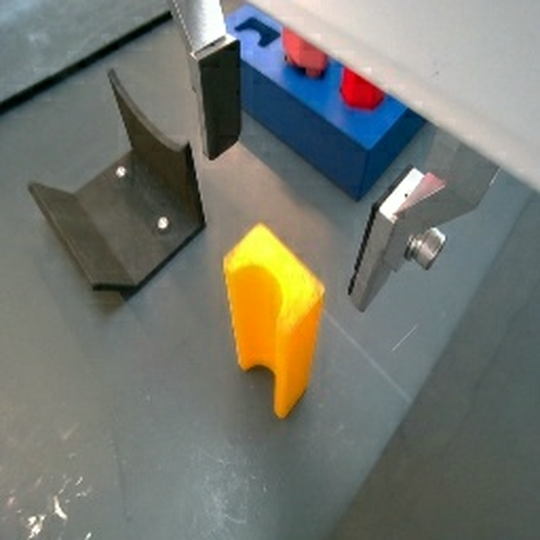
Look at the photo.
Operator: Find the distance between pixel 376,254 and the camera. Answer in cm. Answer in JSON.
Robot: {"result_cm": 11.4}
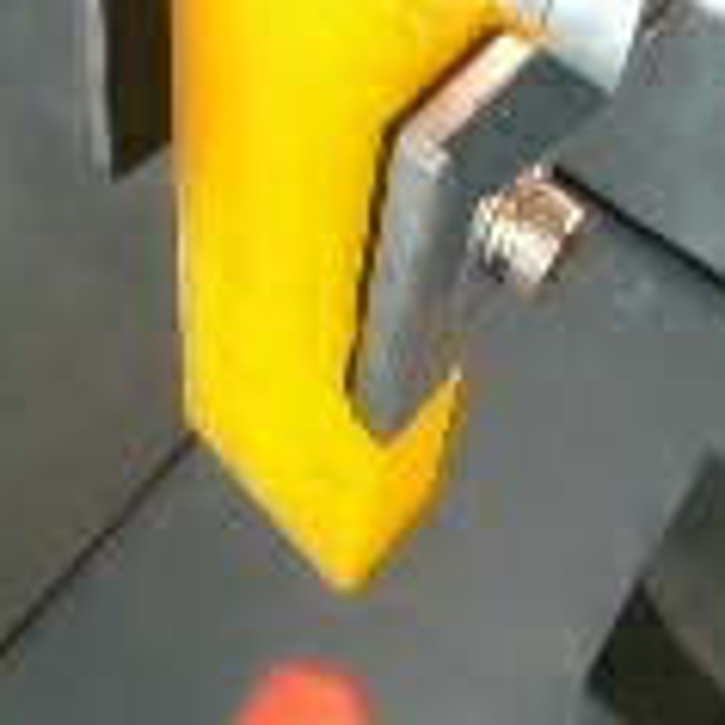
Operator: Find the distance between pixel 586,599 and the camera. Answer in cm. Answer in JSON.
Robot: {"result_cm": 49.0}
